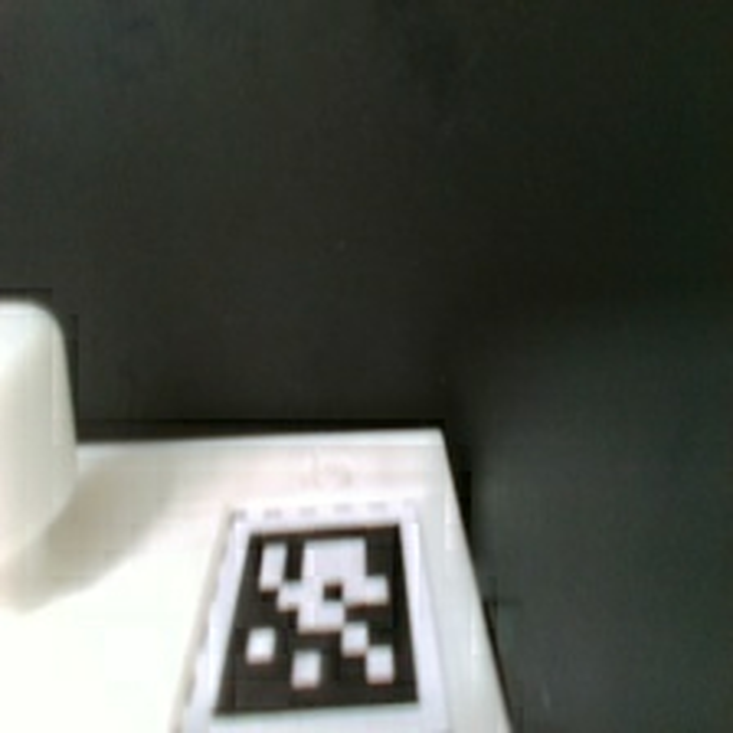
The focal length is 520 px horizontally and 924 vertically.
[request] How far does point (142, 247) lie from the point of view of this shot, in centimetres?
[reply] 8.4
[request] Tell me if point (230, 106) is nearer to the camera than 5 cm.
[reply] No
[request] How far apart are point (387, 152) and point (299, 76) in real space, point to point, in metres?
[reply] 0.015
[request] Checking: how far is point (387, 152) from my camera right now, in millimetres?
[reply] 82
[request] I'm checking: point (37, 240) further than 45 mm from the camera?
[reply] Yes
